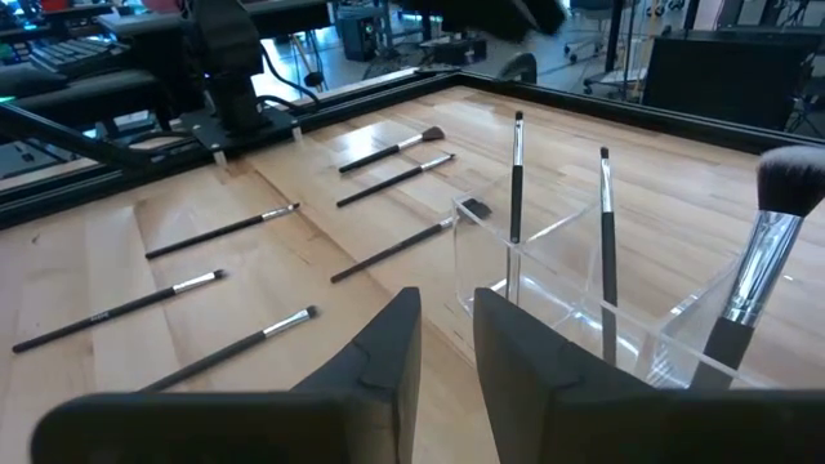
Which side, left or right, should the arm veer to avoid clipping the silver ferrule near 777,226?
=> left
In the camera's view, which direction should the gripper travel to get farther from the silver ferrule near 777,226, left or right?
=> left
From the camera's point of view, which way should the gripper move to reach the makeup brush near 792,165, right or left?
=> right
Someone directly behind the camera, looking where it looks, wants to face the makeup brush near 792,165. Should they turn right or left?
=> right
